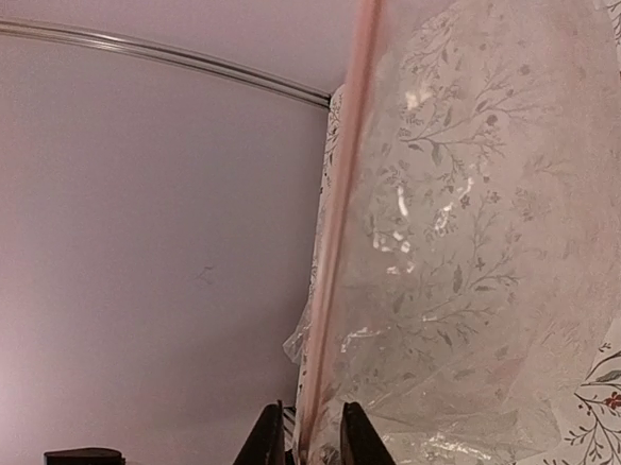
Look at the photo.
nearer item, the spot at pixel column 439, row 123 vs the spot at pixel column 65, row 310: spot at pixel column 439, row 123
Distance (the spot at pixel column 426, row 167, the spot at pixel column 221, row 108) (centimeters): 48.7
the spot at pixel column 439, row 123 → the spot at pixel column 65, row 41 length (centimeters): 78.1
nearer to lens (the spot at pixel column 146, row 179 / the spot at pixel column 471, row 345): spot at pixel column 471, row 345
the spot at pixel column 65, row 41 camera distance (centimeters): 59.7
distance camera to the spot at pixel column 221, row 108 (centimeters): 75.5
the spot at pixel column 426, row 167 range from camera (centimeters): 48.0
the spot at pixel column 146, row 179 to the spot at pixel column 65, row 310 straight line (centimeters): 30.4
